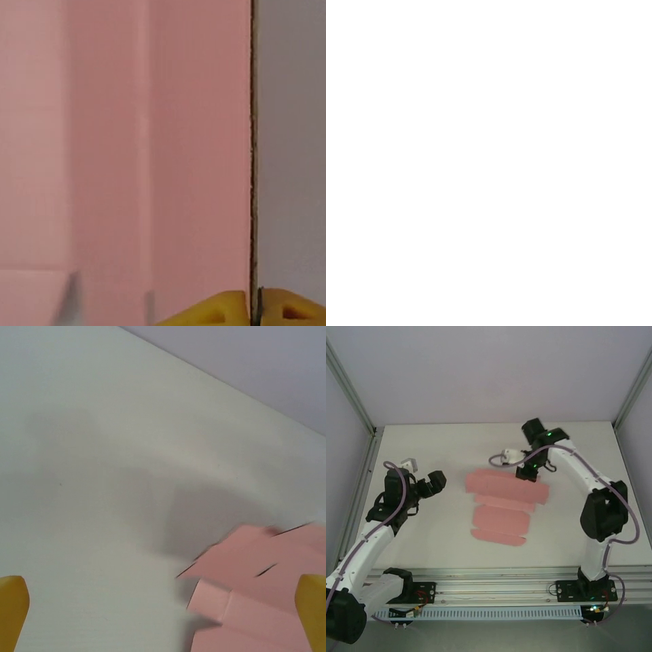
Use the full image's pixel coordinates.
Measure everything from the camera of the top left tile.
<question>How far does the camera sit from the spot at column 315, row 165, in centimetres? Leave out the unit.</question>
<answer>22.7</answer>
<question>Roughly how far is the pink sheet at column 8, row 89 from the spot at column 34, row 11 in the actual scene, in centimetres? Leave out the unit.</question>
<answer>3.3</answer>
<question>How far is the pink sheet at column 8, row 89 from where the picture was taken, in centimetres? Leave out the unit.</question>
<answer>20.0</answer>
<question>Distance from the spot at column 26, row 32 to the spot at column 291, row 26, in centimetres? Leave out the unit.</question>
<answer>11.8</answer>
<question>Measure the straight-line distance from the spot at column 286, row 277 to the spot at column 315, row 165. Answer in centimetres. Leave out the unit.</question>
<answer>5.8</answer>
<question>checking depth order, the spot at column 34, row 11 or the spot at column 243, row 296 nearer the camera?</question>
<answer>spot at column 243, row 296</answer>
